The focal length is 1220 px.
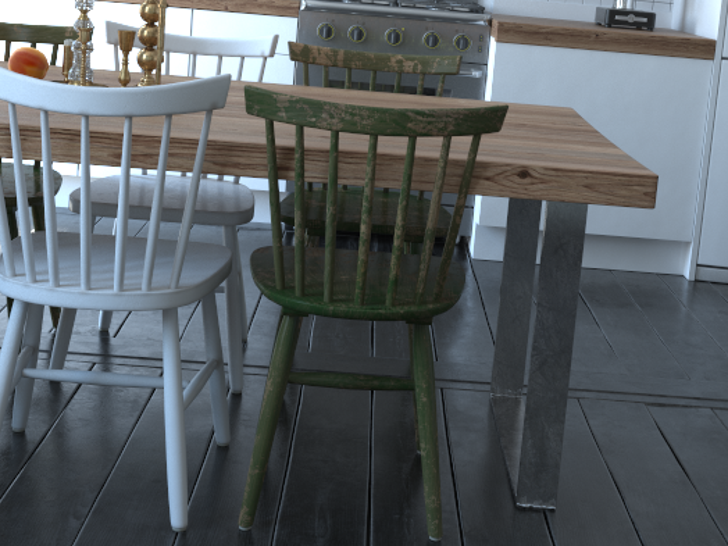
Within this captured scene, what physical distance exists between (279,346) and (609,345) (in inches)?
62.3

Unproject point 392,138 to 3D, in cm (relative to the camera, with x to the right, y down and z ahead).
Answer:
(6, -27, 241)

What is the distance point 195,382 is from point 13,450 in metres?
0.44

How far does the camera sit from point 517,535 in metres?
2.40

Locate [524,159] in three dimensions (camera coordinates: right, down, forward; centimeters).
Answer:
(30, -21, 226)

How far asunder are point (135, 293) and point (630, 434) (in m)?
1.32

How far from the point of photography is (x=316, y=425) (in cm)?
285

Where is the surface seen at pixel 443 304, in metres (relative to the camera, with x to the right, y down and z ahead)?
(0.15, 0.06, 2.28)

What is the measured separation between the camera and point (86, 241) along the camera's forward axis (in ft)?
7.06

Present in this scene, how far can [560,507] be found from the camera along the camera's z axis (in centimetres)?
252

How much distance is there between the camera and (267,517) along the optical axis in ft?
7.86

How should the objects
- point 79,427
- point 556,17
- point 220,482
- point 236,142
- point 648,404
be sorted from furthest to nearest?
point 556,17
point 648,404
point 79,427
point 220,482
point 236,142

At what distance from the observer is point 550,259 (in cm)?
238

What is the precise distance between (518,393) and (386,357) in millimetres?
421

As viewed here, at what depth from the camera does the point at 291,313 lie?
2.29 meters

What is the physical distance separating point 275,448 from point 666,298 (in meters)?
1.93

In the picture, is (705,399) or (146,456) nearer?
(146,456)

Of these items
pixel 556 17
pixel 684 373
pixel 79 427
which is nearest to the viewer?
pixel 79 427

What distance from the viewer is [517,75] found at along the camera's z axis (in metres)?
4.27

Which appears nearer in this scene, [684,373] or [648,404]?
[648,404]

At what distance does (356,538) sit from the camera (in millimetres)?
2339

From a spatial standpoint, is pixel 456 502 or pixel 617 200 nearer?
pixel 617 200

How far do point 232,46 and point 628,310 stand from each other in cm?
159
